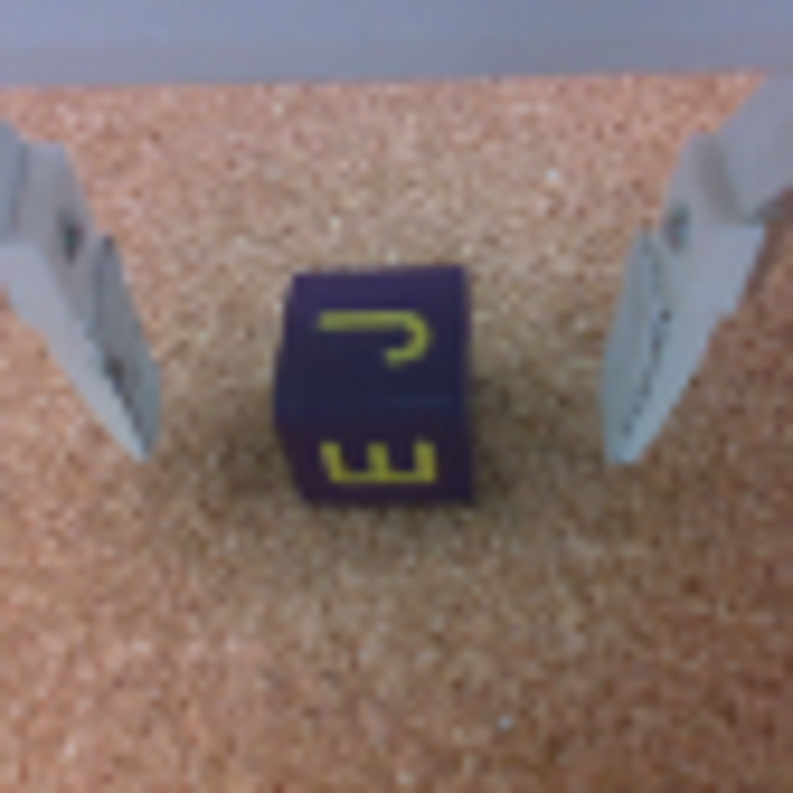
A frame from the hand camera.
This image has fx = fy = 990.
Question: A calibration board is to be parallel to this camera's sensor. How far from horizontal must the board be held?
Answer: About 37 degrees

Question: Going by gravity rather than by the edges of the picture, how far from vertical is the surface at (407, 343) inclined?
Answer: About 88 degrees

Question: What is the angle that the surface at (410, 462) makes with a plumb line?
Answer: About 2 degrees

